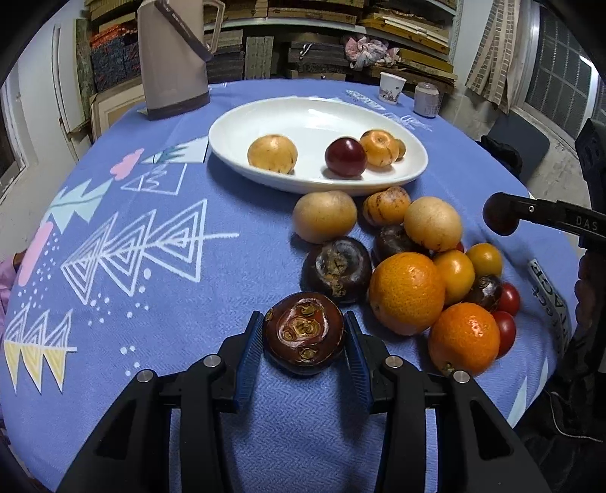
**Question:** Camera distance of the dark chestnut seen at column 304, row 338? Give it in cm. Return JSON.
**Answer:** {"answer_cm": 10}

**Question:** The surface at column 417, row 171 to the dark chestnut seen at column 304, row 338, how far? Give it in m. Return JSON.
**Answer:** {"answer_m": 0.18}

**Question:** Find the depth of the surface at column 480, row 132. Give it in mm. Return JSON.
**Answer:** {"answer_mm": 1132}

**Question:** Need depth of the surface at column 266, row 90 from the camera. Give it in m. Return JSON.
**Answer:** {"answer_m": 0.47}

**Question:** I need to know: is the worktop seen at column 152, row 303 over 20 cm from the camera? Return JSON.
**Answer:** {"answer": false}

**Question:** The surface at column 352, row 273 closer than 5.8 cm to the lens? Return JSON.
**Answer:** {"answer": false}

